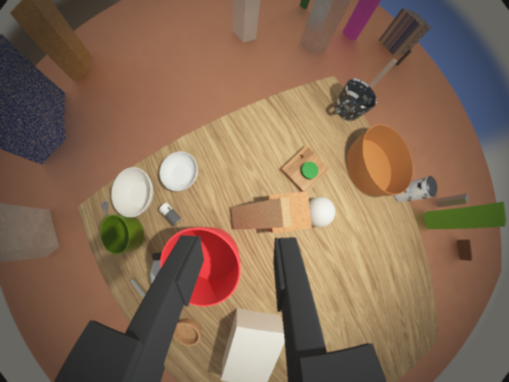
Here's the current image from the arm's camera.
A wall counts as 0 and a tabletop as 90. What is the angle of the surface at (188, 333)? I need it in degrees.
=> 90°
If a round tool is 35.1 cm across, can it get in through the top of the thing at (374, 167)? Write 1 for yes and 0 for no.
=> 0
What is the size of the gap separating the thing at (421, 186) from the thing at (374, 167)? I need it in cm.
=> 1.6 cm
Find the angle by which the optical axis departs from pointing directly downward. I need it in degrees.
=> 9°
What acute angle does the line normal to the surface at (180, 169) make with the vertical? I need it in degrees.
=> 1°
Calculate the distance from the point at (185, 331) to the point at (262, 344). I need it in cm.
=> 19.8 cm
